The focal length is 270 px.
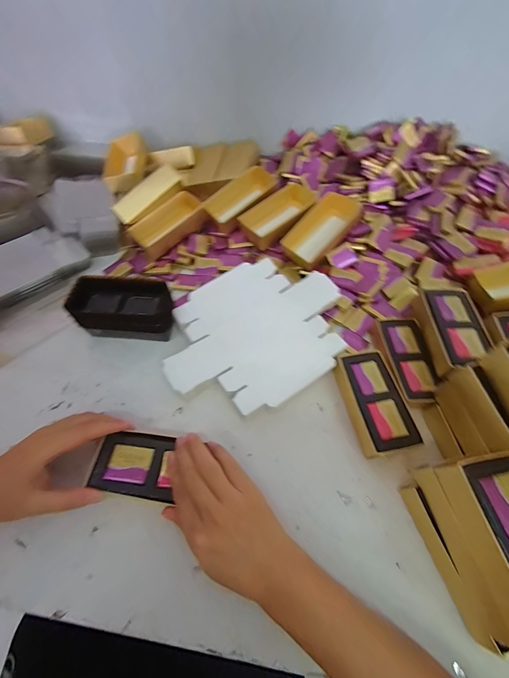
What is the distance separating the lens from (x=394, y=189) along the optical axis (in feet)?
1.452

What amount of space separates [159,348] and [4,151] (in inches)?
18.17

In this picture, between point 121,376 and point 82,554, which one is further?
point 121,376

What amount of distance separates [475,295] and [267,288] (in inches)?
11.33

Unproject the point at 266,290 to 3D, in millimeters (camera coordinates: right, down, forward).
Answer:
(16, -68, 381)

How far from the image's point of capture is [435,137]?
0.446m

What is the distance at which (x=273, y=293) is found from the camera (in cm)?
38.0

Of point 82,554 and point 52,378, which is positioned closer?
point 82,554

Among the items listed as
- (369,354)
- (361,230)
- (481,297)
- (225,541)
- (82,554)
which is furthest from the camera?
(361,230)

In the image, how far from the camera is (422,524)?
26.1cm

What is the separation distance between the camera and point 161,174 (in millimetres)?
413

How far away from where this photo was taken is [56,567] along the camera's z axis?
9.47 inches

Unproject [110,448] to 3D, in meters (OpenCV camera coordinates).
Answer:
(-0.143, 0.108, 0.268)

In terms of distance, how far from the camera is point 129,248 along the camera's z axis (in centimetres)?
46.5

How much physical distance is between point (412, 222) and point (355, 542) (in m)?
0.450

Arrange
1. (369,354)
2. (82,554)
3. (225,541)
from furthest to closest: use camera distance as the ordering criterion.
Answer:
1. (369,354)
2. (82,554)
3. (225,541)

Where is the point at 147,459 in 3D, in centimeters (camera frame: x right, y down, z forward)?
(-10.4, 11.8, 26.4)

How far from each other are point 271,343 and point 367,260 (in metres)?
0.218

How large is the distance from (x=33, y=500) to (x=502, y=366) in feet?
1.390

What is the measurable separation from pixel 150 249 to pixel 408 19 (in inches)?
21.27

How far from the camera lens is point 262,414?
12.55 inches

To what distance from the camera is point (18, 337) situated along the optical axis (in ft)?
1.191
